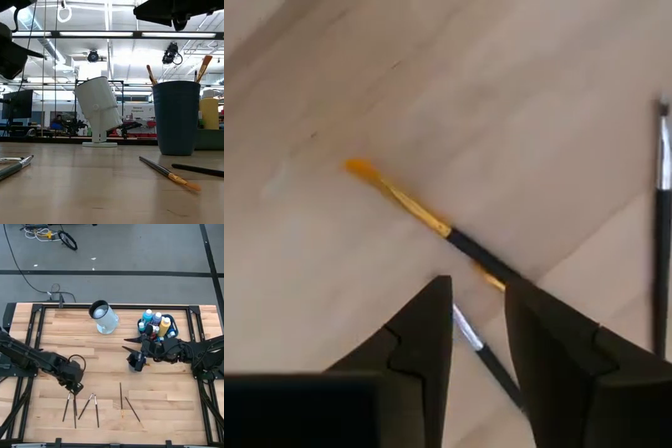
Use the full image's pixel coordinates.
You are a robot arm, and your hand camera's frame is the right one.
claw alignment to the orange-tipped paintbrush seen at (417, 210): 2.0 cm to the left, 1.1 cm up
